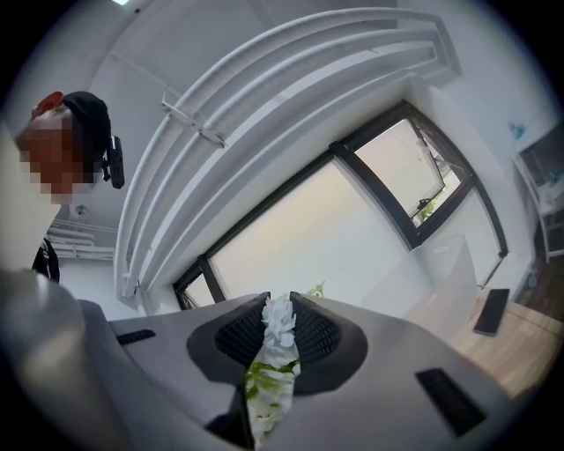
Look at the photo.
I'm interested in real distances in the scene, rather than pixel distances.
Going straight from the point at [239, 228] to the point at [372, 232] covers 1023 mm.
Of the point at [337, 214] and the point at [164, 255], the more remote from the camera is the point at [164, 255].
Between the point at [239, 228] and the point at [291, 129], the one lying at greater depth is the point at [239, 228].
